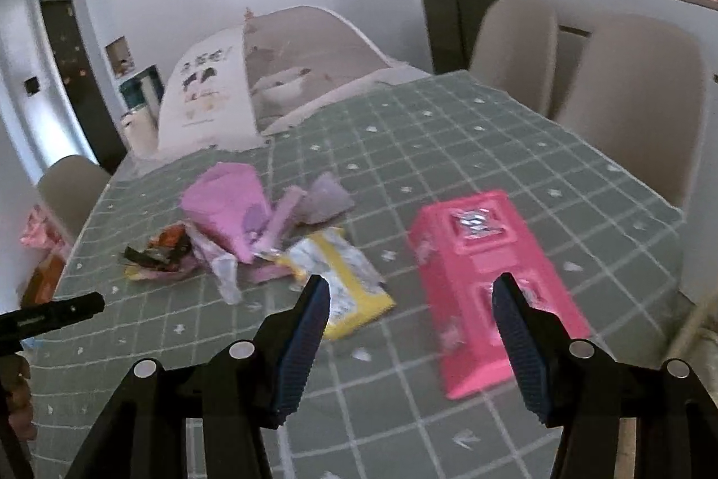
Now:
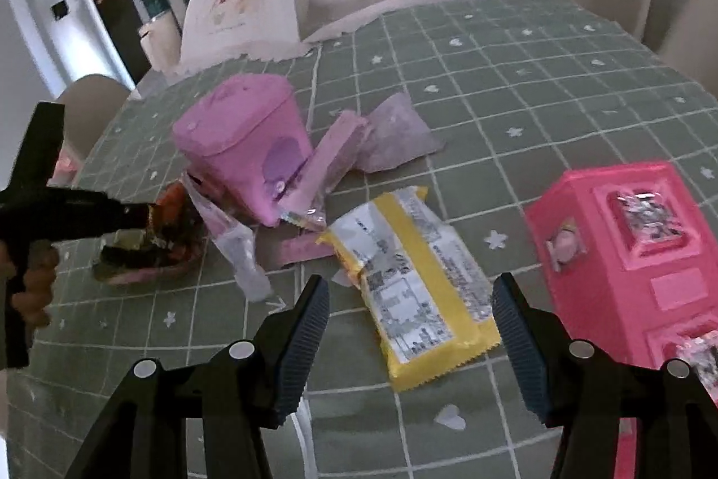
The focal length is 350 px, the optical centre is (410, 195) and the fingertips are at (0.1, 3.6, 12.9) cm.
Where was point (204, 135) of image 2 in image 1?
[203, 204]
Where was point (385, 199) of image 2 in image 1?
[317, 235]
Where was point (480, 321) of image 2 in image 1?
[372, 295]
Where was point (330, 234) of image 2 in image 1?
[284, 257]
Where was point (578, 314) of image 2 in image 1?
[432, 287]
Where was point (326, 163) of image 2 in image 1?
[282, 219]
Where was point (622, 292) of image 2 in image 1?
[452, 266]
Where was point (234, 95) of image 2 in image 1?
[220, 177]
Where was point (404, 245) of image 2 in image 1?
[328, 258]
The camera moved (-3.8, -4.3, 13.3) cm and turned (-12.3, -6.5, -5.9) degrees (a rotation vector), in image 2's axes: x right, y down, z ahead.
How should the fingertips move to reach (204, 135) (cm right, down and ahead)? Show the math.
Same point in image 1: (203, 204)
Lens distortion: too large to triangulate
Estimated depth ≈ 18.7 cm
Right of the camera ≈ -12.8 cm
Down from the camera ≈ -3.7 cm
From the fingertips = (right, down, depth) - fingertips = (-12.8, -3.7, 18.7) - (0.1, 3.6, 12.9) = (-12.9, -7.3, 5.8) cm
Would the fingertips close on that exact spot? no
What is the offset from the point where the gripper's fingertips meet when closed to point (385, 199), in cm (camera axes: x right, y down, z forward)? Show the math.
Same point in image 1: (317, 235)
Lens distortion: small
With the camera's turn undone = (317, 235) rotated by (12.3, 6.5, 5.9) degrees = (359, 152)
Disparity in y = 152 - 199 = -47 px
Pixels from centre = 152 - 195 = -43 px
Depth = (focal length * move down - pixels from centre * move ahead) / disparity = (350 * (-4.3) - (-43) * 13.3) / (-47) = (-1505 - (-571.9)) / (-47) = -933.1 / (-47) = 19.9 cm
Right of the camera = (x - centre x) * depth / focal length = (385 - 410) * 19.9 / 350 = -1.4 cm
Down from the camera = (y - centre y) * depth / focal length = (199 - 195) * 19.9 / 350 = 0.2 cm
From the fingertips = (right, down, depth) - fingertips = (-1.4, 0.2, 19.9) - (0.1, 3.6, 12.9) = (-1.5, -3.4, 7.0) cm
Would the fingertips close on that exact spot? no
